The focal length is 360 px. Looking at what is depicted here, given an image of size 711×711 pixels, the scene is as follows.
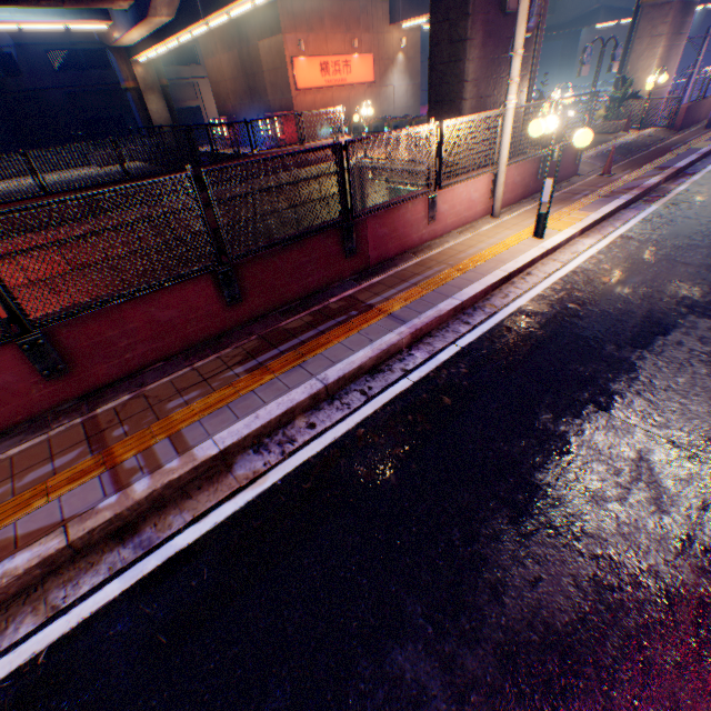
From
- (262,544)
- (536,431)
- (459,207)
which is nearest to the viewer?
(262,544)

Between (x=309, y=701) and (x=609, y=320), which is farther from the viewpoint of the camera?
(x=609, y=320)

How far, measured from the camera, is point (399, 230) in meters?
7.12

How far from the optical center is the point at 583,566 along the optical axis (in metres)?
2.70

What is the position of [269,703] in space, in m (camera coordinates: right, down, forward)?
(-0.54, 2.20, 2.25)

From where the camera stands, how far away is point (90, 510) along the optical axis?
128 inches

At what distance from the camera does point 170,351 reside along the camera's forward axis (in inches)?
200

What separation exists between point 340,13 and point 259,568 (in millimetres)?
30511

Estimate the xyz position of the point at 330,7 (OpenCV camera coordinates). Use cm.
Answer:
(-155, -2154, 2198)

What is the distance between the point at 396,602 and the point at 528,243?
7090 mm

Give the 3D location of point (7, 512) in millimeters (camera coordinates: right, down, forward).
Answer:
(-3247, 1466, 3314)

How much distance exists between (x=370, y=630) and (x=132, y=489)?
8.18 feet

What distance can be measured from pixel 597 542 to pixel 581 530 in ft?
0.40

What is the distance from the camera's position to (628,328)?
16.6 ft

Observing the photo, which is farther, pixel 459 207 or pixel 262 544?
pixel 459 207

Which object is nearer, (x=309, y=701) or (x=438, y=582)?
(x=309, y=701)

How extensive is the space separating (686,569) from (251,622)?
322 cm

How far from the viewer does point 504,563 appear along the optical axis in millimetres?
2766

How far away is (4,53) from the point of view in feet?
100

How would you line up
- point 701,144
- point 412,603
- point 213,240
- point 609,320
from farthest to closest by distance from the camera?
point 701,144
point 609,320
point 213,240
point 412,603

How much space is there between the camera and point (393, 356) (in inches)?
197

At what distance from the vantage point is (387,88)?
1056 inches

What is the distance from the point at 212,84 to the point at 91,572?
36901 mm
